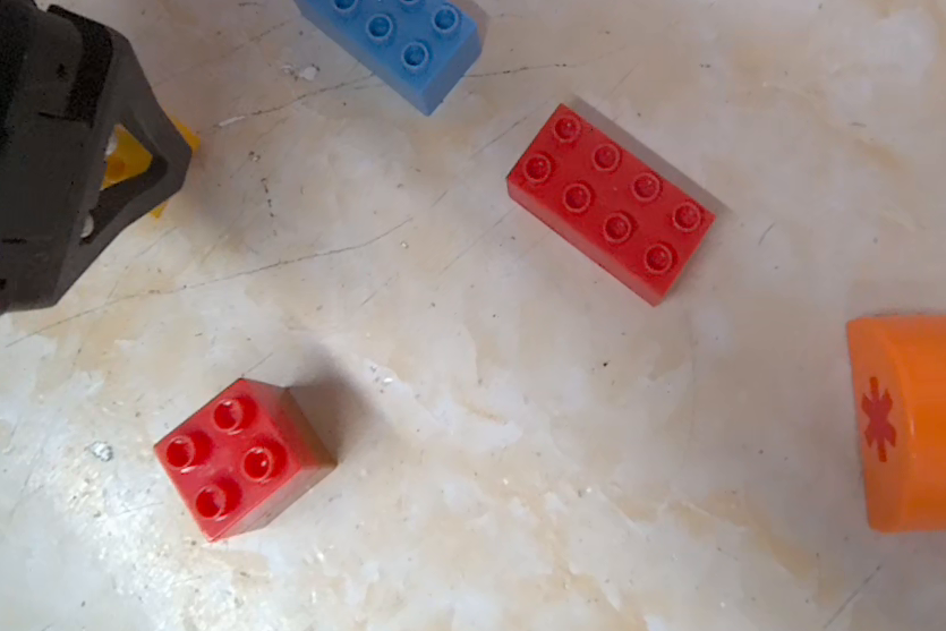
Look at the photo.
For the blue brick located at 400,27 and the small red square located at 241,457, whose distance to the camera is larger? Reply in plain English.
Probably the blue brick.
Is the small red brick located at 620,212 small enough across to fit a 2cm opening?
nope
depth of the small red brick located at 620,212
Reply in plain English.
Around 25.4cm.
What length does the small red brick located at 620,212 have? Reply in plain English.
About 6.4cm, I think.
